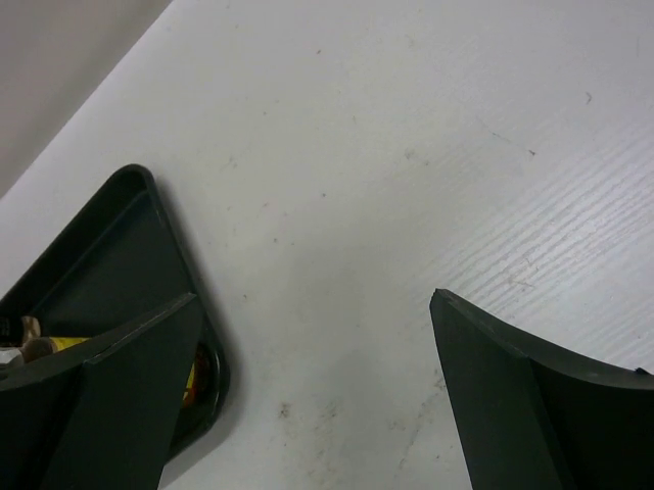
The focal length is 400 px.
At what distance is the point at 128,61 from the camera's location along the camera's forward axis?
1.438 feet

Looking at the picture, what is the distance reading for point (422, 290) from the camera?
217mm

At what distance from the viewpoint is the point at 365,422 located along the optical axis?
0.21 metres

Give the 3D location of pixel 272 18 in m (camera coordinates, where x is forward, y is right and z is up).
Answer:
(0.336, -0.048, 0.194)

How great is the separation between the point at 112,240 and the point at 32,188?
20.1 cm

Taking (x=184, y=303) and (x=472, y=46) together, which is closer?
(x=184, y=303)

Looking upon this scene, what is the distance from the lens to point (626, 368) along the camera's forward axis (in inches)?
6.56

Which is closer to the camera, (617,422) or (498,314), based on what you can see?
(617,422)

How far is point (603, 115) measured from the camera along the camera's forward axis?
0.639 ft

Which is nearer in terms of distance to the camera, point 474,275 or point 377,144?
point 474,275

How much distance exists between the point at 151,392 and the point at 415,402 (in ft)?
0.46

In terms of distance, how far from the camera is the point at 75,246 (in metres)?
0.38

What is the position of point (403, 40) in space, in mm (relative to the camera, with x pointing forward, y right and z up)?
(265, 49, 138)

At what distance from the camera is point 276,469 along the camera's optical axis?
0.23 meters

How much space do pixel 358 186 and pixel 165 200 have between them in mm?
184

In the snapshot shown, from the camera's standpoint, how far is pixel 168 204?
1.120 feet

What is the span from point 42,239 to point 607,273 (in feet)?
1.67

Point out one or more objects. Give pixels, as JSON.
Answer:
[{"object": "yellow label", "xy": [65, 343]}]
